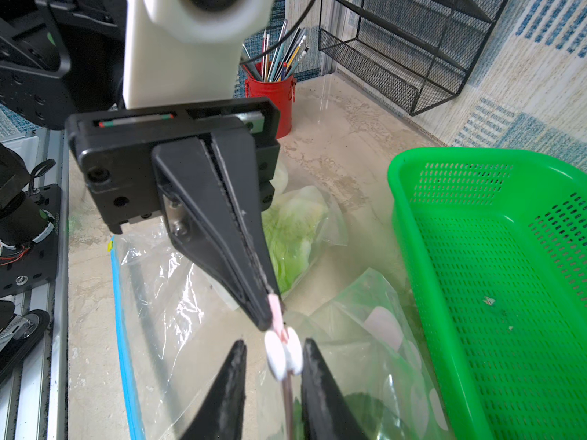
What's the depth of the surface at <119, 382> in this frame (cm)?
26.9

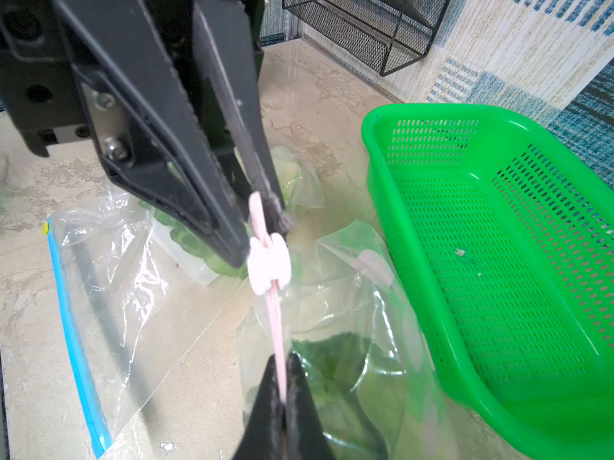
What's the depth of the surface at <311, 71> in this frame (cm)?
62.0

